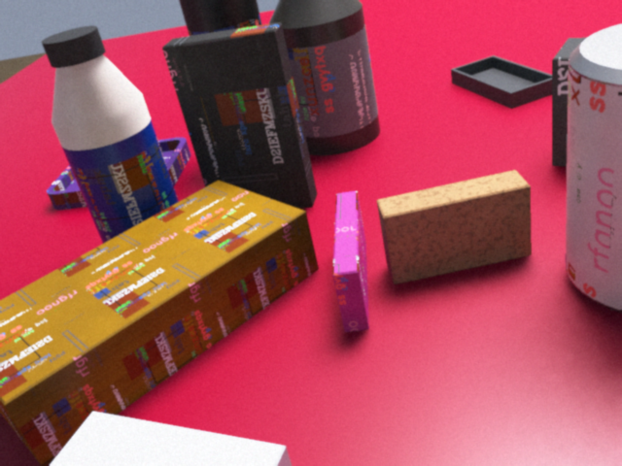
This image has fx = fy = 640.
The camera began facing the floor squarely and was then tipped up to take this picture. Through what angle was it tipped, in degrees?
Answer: 59°
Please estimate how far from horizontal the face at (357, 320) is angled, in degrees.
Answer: 90°
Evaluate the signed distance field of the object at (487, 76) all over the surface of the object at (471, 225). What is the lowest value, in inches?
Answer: 7.1 inches
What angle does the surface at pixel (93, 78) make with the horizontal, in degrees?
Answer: 64°
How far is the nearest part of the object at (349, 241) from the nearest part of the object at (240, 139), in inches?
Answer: 2.2 inches
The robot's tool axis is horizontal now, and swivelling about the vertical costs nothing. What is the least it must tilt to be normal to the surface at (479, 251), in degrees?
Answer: 0°
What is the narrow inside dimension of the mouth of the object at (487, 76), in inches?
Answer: 1.5 inches
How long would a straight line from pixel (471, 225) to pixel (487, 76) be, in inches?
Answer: 11.0 inches
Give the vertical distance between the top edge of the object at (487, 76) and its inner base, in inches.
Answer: 0.4 inches
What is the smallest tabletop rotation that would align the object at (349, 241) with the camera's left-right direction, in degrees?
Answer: 87°
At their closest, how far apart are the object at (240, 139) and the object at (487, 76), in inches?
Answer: 6.9 inches
